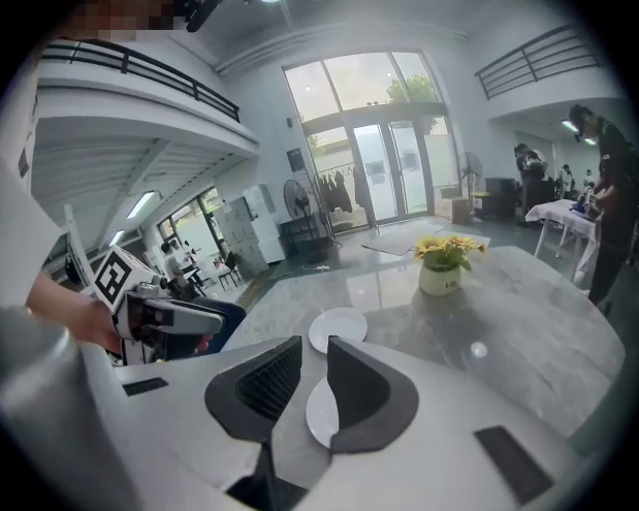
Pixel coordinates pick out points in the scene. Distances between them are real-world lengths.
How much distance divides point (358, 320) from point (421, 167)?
4.08 metres

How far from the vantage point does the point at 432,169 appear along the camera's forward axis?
292.2cm

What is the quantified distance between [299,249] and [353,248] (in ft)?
3.56

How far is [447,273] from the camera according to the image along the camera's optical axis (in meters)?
0.34

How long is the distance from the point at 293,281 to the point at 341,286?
248 mm

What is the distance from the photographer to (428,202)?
3.23m

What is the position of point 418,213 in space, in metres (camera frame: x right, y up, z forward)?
(2.428, 1.043, 3.373)

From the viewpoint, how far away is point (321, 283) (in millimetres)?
637

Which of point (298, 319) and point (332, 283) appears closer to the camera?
point (298, 319)

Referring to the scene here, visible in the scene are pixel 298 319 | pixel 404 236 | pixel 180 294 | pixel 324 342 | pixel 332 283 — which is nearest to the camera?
pixel 324 342

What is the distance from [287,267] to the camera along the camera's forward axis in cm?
285.5

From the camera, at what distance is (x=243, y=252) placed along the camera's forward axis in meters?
3.28

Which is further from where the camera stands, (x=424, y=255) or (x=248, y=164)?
(x=248, y=164)

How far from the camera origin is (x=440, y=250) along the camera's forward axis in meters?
0.34

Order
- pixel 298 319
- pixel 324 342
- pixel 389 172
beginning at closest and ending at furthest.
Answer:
1. pixel 324 342
2. pixel 298 319
3. pixel 389 172

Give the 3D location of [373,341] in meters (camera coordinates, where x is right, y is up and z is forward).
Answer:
(0.128, -0.203, 0.330)

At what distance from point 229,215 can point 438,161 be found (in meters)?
4.91

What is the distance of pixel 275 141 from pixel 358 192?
2.12 m

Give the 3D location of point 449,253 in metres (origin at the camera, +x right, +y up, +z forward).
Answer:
(0.330, 0.006, 0.327)

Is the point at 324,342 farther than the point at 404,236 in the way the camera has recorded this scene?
No

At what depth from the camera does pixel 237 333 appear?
0.47 metres

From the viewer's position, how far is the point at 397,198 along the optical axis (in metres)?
3.32

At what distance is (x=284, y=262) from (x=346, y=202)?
1.76 meters
